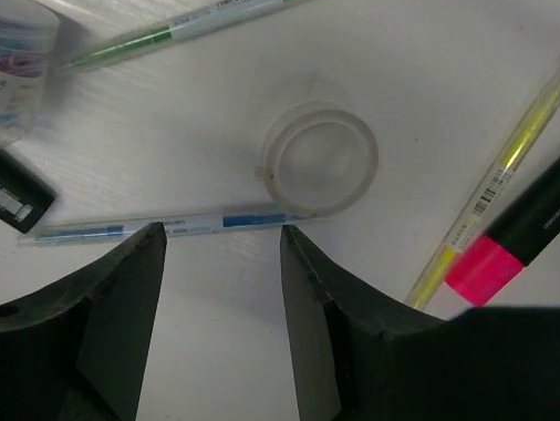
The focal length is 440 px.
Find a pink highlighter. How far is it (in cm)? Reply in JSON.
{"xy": [517, 237], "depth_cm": 21.4}
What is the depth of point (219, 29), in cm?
18.7
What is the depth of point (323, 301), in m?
0.083
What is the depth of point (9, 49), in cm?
14.6
